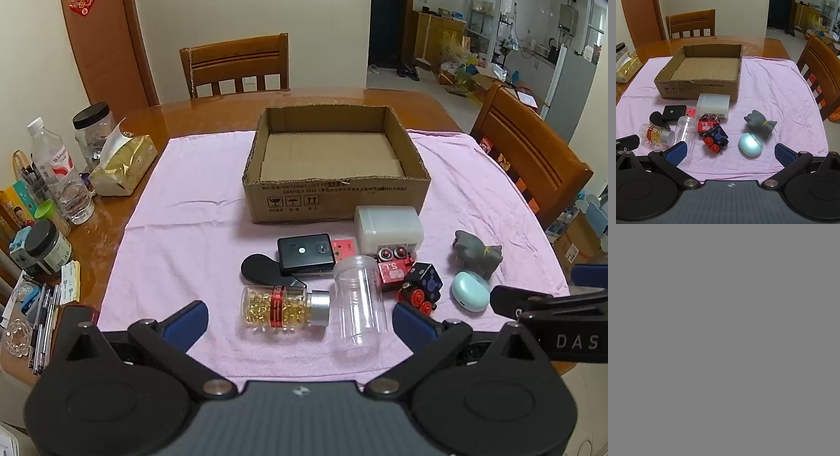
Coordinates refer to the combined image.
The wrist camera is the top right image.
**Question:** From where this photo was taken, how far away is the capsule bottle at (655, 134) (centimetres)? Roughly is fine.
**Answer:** 29 centimetres

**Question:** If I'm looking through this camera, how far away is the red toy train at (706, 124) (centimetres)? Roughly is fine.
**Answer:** 32 centimetres

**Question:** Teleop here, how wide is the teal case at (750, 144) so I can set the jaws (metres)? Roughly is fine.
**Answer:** 0.06 metres

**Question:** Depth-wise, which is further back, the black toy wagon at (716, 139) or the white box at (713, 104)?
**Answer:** The white box

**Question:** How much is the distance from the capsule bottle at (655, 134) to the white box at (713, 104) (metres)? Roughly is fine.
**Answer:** 0.16 metres

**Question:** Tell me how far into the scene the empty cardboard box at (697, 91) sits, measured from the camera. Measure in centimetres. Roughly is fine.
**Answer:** 38 centimetres

